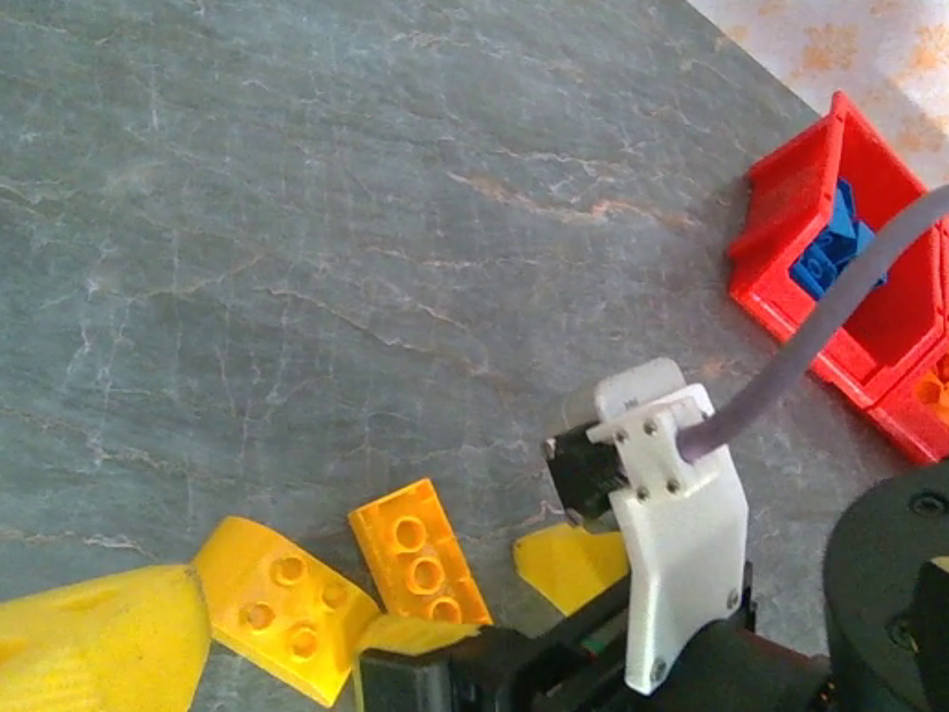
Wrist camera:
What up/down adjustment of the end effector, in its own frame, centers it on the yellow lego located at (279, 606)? 0.100 m down
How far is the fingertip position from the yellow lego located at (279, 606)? approximately 0.160 m
